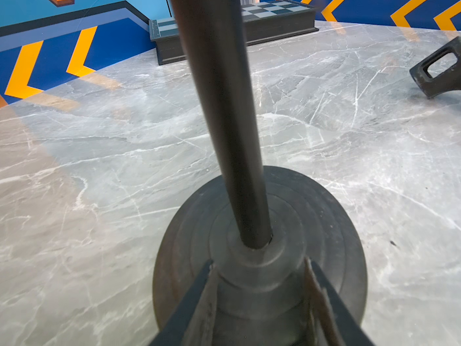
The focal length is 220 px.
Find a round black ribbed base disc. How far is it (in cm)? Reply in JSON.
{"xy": [260, 316], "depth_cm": 9.2}
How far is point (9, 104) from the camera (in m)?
0.330
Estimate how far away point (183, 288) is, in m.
0.104
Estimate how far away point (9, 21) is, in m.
0.306
